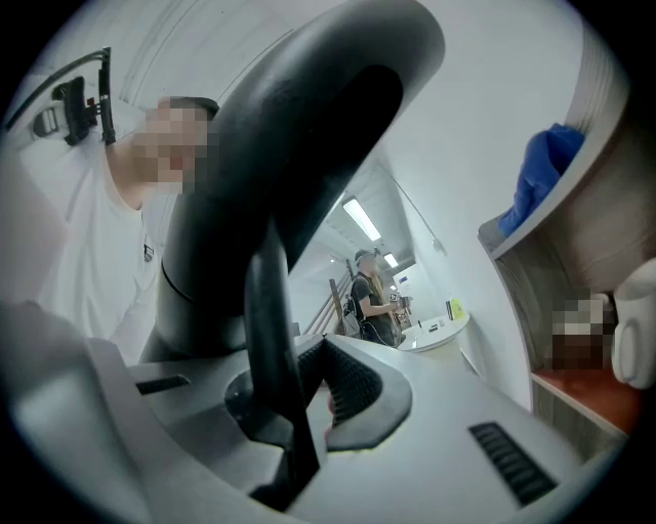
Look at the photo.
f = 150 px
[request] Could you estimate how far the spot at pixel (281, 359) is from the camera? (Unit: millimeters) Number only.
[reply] 58
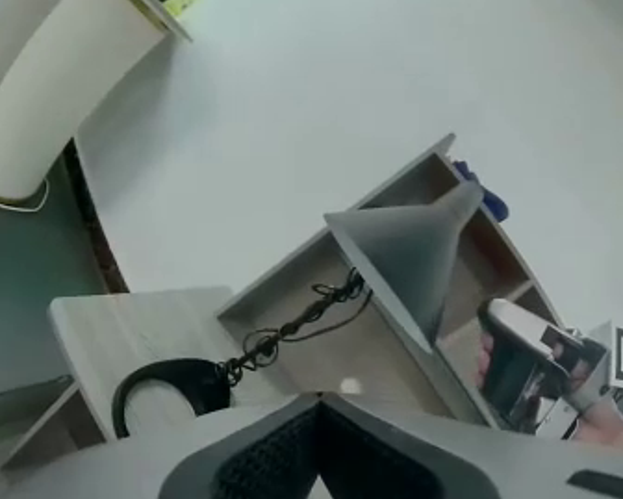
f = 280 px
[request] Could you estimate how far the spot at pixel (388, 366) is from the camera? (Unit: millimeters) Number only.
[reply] 602
